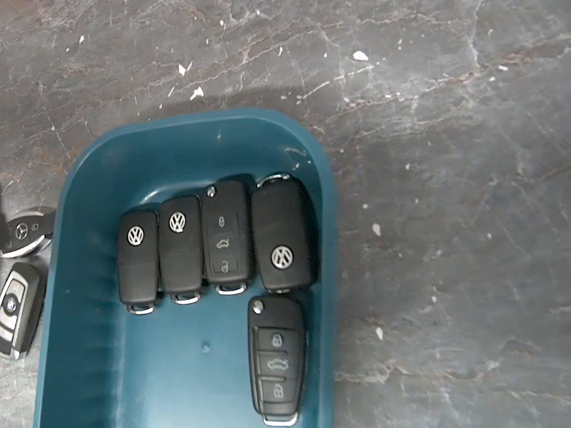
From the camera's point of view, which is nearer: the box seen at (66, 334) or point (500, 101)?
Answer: box seen at (66, 334)
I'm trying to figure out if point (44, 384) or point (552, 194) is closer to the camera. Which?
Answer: point (44, 384)
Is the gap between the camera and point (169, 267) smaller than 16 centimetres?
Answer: no
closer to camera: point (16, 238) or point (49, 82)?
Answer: point (16, 238)
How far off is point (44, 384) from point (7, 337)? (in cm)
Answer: 10.6
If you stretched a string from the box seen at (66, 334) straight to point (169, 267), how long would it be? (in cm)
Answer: 7.7
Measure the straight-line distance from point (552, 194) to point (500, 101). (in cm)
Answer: 5.5
